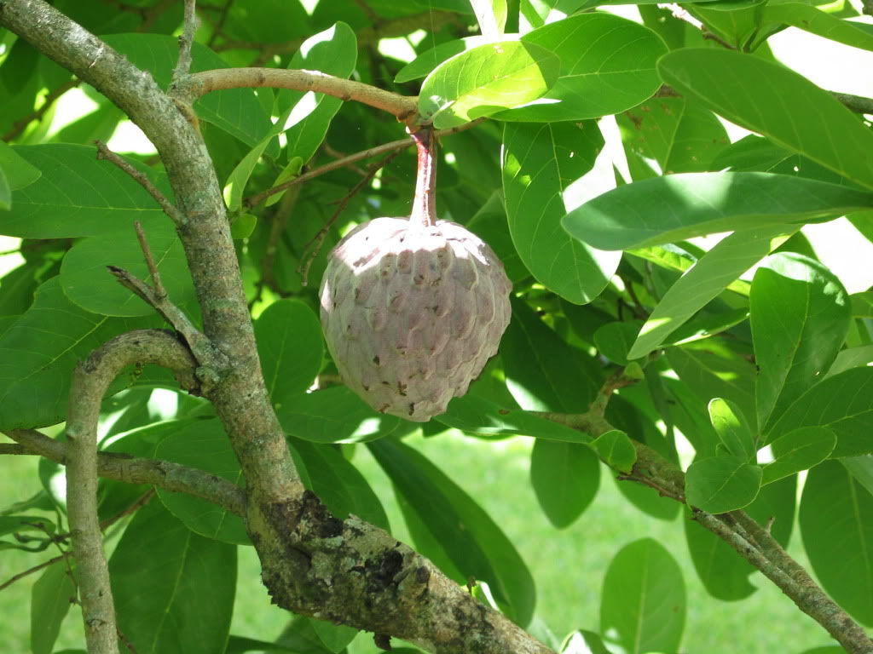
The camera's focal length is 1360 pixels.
The real-world width of the fruit stem is close to 0.8 cm.
In real life, the fruit stem is about 4.0 cm long.
The camera's distance to the thick woody branch @ column 139, row 471 comes out to 57.0 cm.
To fit around the thick woody branch @ column 139, row 471, the fingers should spread 1.1 cm.
